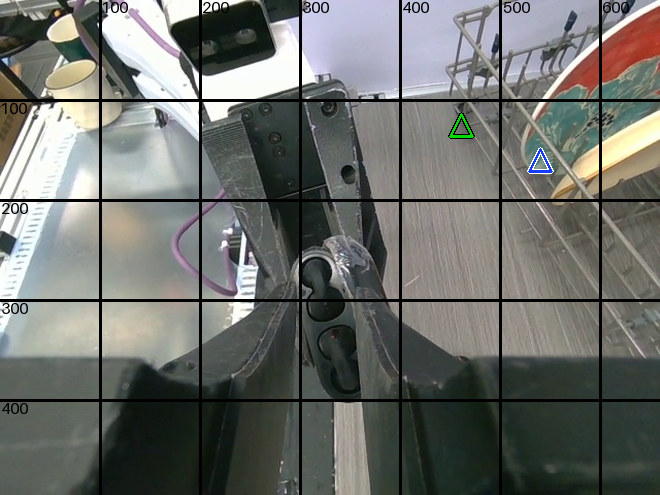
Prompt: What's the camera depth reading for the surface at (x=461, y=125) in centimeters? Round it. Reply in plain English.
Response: Depth: 60 cm.

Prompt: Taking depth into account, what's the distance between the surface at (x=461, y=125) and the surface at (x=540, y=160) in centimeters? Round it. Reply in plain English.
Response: About 17 cm.

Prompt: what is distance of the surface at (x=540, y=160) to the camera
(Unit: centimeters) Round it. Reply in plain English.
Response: 46 cm.

